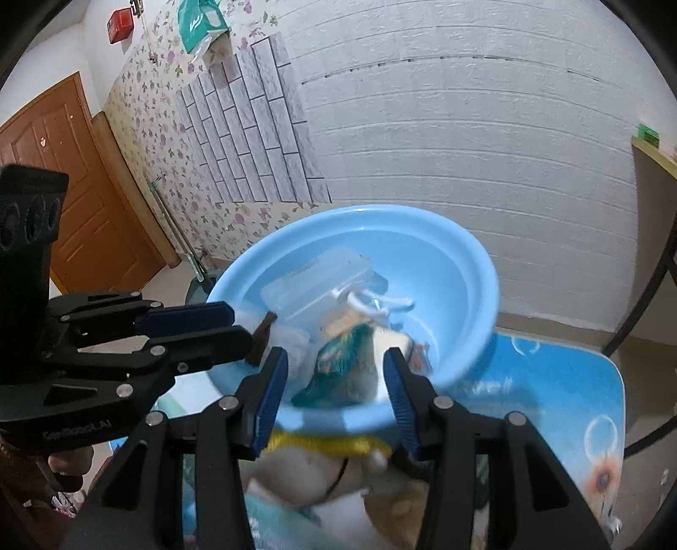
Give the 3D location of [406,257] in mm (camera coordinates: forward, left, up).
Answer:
(281, -78, 31)

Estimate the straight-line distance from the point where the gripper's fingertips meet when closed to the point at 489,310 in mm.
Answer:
102

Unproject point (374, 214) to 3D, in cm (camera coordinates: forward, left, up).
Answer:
(29.2, -4.5, 8.3)

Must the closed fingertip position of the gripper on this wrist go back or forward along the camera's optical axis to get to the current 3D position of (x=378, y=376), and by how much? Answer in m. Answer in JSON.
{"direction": "forward", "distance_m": 0.043}

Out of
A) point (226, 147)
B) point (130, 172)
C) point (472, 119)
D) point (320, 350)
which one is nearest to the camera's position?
point (320, 350)

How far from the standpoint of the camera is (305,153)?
72.8cm

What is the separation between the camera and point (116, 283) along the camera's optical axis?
153.3 centimetres

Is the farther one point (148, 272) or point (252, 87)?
point (148, 272)

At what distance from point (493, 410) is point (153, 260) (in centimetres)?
237.6

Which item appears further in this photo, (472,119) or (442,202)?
(442,202)

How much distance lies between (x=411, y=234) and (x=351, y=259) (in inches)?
2.82

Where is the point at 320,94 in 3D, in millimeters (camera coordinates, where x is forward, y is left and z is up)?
(560, 42, 512)

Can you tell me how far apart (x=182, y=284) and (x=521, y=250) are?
73.96 inches

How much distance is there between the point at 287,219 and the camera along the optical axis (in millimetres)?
977

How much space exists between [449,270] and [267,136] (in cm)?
76.9

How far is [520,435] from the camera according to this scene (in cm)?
5.4

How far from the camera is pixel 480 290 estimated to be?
0.552 ft

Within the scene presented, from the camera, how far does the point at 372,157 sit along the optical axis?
25.13 inches

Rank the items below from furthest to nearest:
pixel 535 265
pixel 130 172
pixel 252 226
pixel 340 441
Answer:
pixel 130 172 → pixel 252 226 → pixel 535 265 → pixel 340 441

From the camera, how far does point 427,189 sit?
2.064 feet

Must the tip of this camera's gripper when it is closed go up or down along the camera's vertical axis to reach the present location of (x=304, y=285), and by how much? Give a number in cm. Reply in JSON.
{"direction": "up", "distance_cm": 3.7}

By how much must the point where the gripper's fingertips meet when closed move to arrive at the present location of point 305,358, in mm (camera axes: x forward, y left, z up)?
(71, 25, -21)

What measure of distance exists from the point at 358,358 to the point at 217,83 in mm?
980

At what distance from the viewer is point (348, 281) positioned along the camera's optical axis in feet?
0.850

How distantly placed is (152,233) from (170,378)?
6.916 feet

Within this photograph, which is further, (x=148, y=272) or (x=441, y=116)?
(x=148, y=272)

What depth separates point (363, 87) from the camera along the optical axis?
501 mm
